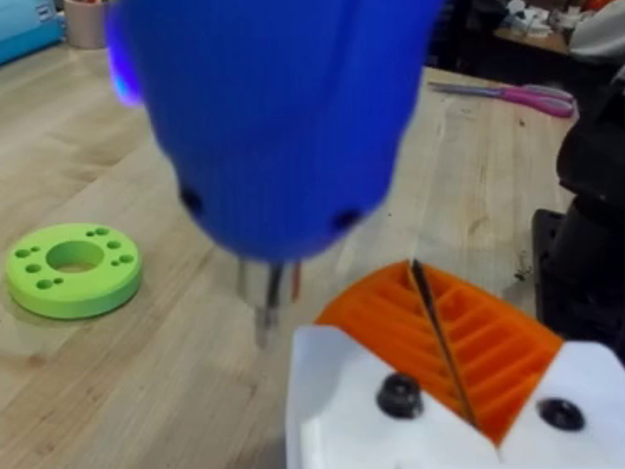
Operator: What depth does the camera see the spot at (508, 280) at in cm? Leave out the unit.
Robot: 52.7
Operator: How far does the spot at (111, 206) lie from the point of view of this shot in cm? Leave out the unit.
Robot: 52.3
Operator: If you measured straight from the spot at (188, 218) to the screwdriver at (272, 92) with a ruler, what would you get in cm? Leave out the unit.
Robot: 45.5
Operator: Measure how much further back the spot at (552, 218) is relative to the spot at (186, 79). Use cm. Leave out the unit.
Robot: 51.2
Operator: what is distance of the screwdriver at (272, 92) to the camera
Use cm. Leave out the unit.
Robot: 8.4
